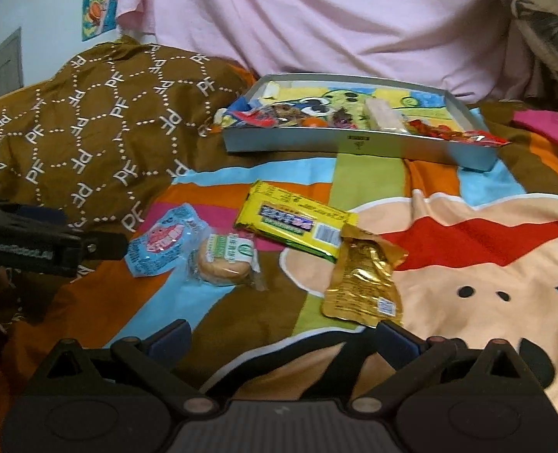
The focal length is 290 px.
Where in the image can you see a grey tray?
[358, 149]

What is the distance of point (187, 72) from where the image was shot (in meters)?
0.391

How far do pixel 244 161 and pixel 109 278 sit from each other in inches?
8.45

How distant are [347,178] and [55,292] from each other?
306 millimetres

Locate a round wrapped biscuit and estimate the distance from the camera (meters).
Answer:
(225, 261), 0.231 meters

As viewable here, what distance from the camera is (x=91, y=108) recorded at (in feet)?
1.162

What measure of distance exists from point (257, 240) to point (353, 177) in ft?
0.401

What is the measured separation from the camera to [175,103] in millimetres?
361

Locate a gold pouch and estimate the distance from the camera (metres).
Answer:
[362, 284], 0.210 metres

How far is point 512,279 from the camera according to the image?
17.7cm

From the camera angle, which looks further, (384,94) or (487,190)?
(384,94)

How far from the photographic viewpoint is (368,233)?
9.88 inches

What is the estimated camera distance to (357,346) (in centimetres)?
16.7

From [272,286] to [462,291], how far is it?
154mm

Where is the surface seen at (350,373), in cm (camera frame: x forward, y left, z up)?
(15.1, -4.3, -8.6)

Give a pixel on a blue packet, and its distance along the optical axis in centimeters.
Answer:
(167, 244), 26.4 centimeters

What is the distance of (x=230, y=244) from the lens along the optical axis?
9.66 inches

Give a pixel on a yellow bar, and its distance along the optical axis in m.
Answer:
[295, 220], 0.268 m

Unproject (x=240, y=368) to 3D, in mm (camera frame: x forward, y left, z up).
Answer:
(160, 24, -86)

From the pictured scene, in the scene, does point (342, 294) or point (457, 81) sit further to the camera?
point (457, 81)

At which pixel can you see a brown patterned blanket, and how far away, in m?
(88,139), 0.337 m

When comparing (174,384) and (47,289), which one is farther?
(47,289)

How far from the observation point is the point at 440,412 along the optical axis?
4.4 cm
